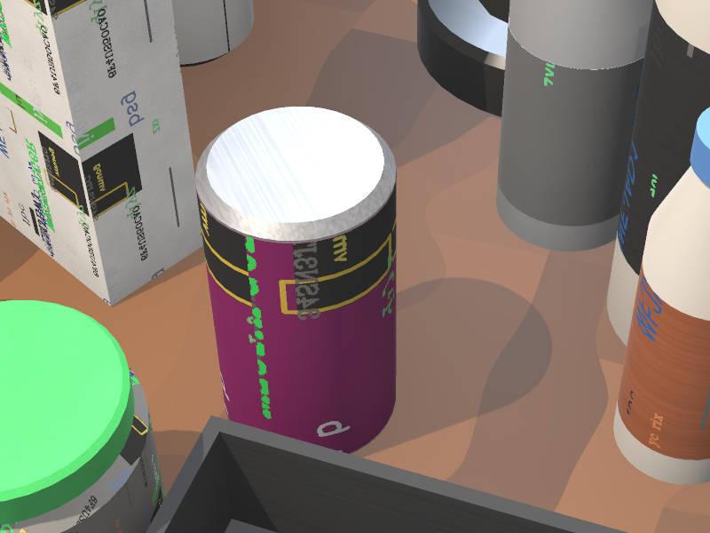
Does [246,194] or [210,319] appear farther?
[210,319]

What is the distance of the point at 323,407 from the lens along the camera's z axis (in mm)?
494

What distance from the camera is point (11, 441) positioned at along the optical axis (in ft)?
1.347

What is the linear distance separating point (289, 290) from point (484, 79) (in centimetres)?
23.3

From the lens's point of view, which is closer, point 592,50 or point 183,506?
point 183,506

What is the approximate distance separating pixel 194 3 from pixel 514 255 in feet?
0.654

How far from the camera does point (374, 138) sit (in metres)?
0.464

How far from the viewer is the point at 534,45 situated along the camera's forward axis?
0.534 meters

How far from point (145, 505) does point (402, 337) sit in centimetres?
15.6

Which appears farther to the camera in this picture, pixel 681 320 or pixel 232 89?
pixel 232 89

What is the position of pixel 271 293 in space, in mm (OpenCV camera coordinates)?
(-27, 9, 454)

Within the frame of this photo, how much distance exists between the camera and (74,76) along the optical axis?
500 millimetres

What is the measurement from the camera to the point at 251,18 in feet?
2.312

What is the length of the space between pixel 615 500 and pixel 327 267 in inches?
5.77

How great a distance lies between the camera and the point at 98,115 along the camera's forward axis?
51.9 cm

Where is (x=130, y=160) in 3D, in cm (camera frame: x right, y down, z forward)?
(-8.7, -4.1, 54.3)

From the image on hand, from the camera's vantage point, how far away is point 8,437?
412mm
